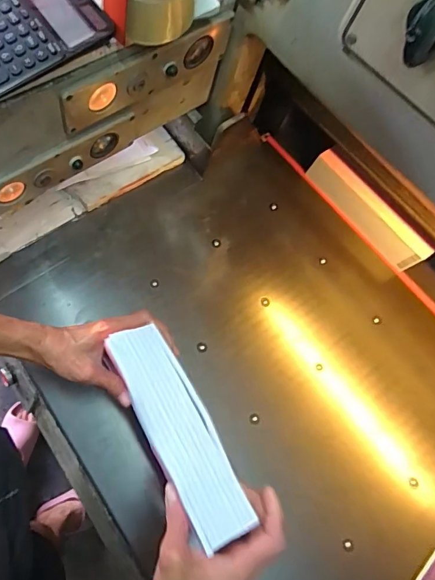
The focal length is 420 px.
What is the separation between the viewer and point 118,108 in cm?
47.9

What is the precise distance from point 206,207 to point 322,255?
7.74 inches

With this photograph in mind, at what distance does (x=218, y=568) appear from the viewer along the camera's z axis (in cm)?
39.5

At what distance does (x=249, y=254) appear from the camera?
683mm

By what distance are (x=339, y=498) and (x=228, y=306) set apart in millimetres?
279

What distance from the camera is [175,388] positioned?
0.46 meters

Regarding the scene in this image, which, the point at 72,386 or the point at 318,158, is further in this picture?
the point at 318,158

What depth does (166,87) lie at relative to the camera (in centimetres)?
51.6

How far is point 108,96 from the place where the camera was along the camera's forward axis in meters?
0.45

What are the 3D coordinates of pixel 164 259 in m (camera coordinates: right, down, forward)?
(-0.092, -0.050, 0.650)

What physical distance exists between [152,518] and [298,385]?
26.1 centimetres

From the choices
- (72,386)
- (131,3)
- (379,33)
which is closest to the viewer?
(379,33)

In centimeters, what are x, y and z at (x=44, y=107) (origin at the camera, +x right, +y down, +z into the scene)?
(-18.5, -19.3, 40.3)

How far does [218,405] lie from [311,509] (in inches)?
6.43

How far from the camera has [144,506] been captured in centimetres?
54.1

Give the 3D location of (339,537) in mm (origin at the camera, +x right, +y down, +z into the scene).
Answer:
(135, 299, 592)

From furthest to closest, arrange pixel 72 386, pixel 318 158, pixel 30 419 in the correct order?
1. pixel 30 419
2. pixel 318 158
3. pixel 72 386

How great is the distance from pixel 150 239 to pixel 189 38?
11.40 inches

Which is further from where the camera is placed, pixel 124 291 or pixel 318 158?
pixel 318 158

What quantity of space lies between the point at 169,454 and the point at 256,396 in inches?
8.14

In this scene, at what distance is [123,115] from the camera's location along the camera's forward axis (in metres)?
0.50

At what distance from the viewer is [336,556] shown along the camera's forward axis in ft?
1.91
